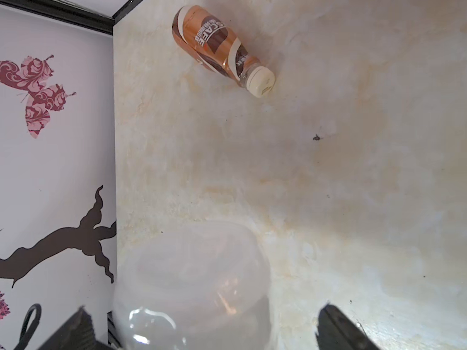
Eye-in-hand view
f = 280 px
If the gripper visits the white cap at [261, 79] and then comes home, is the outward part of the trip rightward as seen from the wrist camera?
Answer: yes
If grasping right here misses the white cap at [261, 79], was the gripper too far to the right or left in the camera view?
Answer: left
